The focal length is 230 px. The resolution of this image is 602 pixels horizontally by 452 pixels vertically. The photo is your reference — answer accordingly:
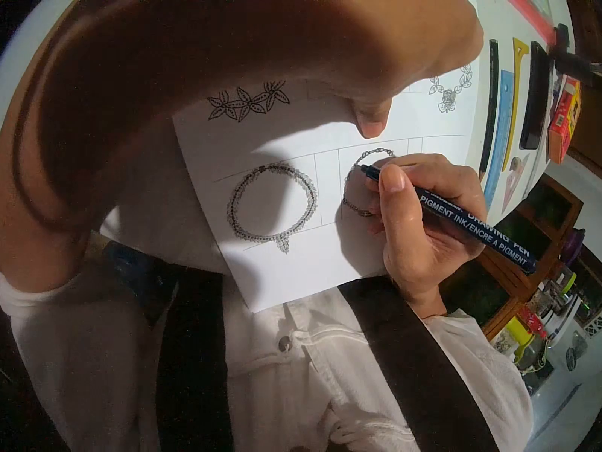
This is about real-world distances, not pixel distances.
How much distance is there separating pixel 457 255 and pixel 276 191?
122mm

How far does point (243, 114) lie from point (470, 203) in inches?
5.16

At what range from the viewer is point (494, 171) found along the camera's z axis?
20.3 centimetres

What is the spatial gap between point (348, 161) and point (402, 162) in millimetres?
36

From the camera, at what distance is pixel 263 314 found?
0.203m

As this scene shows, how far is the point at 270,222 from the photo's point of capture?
15.5 cm

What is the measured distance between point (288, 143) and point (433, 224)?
0.102 meters

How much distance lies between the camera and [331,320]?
0.208 meters

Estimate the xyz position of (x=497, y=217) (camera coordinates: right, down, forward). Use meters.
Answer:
(0.319, -0.012, 0.277)

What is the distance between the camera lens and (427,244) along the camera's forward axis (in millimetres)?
127

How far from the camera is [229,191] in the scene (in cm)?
13.1

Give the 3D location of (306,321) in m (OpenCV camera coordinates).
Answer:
(0.004, 0.086, 0.197)

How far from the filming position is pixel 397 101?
128 mm

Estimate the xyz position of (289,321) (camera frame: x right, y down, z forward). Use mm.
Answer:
(-12, 93, 213)

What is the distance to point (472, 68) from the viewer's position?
4.50 inches

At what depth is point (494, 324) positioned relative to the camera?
0.527 metres
